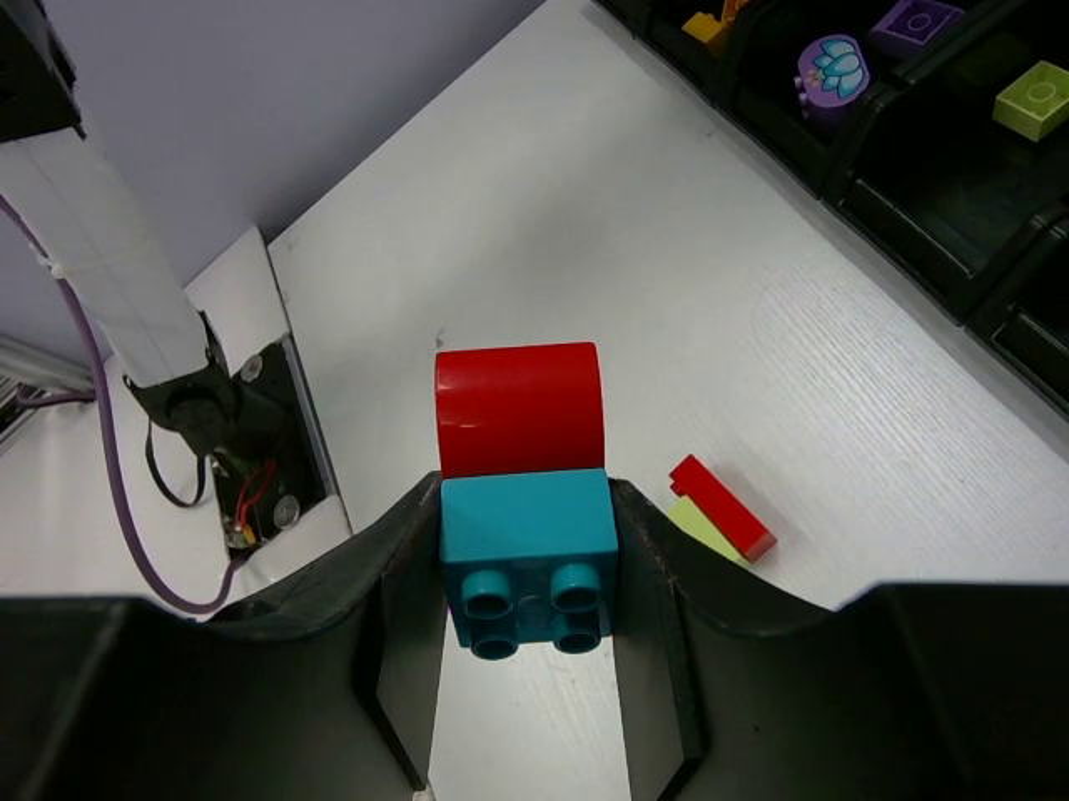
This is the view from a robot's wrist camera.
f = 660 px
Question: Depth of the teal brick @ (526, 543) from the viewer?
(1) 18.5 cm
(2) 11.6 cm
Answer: (2) 11.6 cm

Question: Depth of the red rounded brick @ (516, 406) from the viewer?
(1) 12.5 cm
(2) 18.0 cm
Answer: (1) 12.5 cm

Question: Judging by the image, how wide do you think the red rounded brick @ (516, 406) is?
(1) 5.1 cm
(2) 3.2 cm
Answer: (2) 3.2 cm

